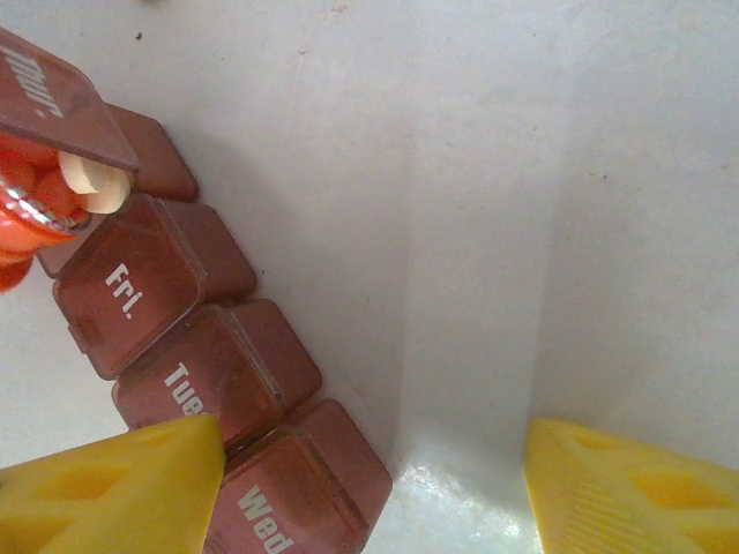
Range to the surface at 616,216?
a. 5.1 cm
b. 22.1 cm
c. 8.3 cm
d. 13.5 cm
c
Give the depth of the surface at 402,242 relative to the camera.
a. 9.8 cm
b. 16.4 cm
a
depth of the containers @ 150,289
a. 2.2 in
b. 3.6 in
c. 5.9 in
b
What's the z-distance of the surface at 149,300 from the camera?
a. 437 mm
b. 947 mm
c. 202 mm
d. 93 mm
d
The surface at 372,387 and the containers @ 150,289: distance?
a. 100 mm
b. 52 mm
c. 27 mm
b
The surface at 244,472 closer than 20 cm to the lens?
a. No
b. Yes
b
